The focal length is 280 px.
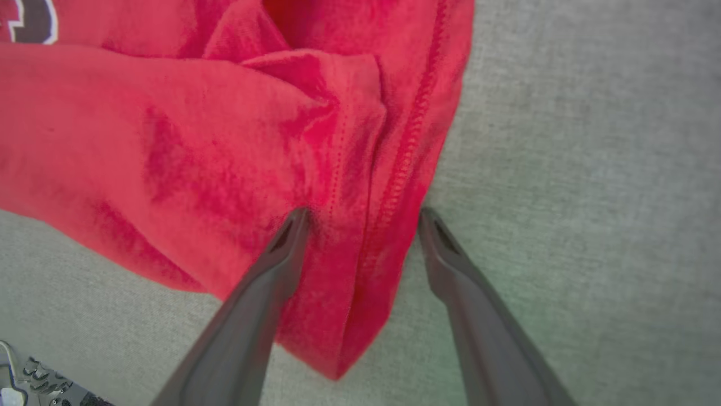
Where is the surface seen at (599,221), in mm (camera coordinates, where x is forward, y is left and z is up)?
(89, -79, -7)

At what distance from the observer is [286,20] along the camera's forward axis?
99 mm

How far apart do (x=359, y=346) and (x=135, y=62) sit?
14.2 centimetres

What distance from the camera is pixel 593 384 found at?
0.093 metres

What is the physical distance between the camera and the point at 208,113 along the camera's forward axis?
102 mm

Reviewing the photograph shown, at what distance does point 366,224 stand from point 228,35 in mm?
83

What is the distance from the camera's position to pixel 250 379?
0.059 meters

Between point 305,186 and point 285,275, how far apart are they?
0.035 m

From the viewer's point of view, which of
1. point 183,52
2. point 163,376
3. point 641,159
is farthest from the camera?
point 163,376

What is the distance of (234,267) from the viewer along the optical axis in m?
0.109

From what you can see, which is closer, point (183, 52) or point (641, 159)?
point (641, 159)

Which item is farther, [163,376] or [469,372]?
[163,376]

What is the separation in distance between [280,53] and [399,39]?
0.041 metres

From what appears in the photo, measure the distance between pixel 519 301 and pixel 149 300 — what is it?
159 millimetres

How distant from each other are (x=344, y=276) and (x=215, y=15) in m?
0.110

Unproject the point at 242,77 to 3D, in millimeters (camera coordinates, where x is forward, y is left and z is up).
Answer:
(96, 41, 43)

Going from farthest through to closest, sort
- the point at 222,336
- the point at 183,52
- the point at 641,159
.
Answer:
the point at 183,52 > the point at 641,159 > the point at 222,336

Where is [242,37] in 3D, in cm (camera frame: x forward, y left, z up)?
(9.7, 4.1, 5.8)

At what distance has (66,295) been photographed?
0.141 metres

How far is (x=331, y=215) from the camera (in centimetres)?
10.2

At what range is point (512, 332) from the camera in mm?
63

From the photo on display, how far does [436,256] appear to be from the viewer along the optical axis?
8.3cm

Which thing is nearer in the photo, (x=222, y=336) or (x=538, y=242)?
(x=222, y=336)
